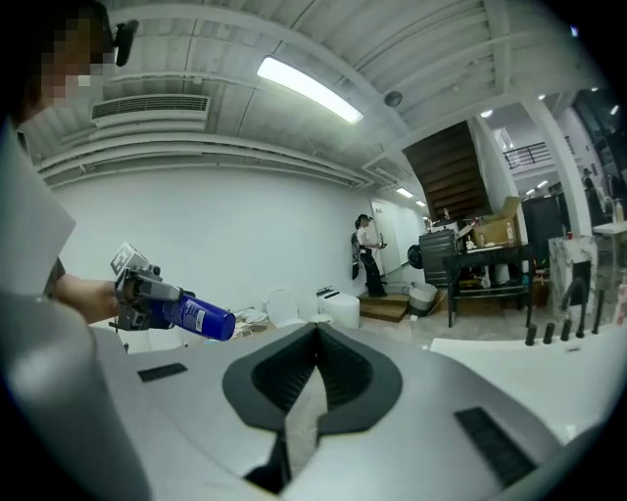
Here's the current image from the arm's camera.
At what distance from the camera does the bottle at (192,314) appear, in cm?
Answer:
17.7cm.
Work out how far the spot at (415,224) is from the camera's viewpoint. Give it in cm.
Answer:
615.2cm.
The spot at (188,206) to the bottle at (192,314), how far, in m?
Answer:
1.823m.
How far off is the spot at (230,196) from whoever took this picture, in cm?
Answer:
167.7cm.
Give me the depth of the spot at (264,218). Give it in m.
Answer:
1.915m.
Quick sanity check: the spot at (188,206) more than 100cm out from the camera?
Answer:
Yes.
